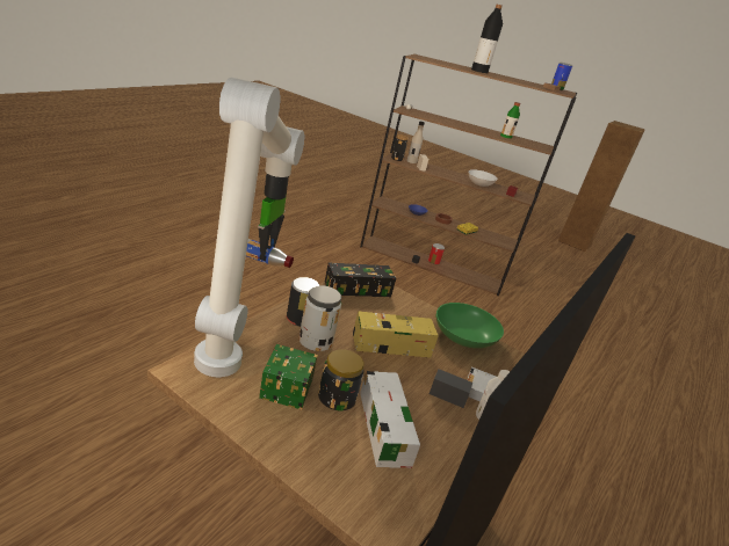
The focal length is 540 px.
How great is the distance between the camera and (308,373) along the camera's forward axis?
1120 millimetres

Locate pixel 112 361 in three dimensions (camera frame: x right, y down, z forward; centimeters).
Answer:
(-97.6, 34.2, 202.8)

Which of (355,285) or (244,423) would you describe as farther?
(355,285)

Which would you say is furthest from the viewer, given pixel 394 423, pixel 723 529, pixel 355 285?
pixel 723 529

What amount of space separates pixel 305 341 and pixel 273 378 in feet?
0.690

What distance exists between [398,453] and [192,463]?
3.152 feet

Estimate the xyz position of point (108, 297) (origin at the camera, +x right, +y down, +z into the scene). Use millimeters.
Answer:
(-1155, 111, 2367)

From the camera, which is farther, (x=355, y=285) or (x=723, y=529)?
(x=723, y=529)

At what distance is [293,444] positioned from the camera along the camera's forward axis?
3.430 feet

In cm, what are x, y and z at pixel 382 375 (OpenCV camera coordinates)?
(3.9, 22.4, 118.4)

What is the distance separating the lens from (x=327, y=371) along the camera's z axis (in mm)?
1118

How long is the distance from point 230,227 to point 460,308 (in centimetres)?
77.8

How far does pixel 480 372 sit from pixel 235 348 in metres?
0.591

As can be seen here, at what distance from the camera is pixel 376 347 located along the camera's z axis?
134.9cm

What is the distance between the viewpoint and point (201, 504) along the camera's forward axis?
5.226 feet

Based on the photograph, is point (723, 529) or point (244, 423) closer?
point (244, 423)

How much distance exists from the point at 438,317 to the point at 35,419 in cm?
136.0

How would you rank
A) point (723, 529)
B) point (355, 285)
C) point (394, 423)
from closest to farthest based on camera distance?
point (394, 423) → point (355, 285) → point (723, 529)

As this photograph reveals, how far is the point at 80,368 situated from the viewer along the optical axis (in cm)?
196.1

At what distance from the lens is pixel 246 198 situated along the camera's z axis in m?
1.016

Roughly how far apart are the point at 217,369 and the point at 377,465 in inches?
15.46

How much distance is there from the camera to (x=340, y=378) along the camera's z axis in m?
1.106

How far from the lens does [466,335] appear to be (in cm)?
150.7
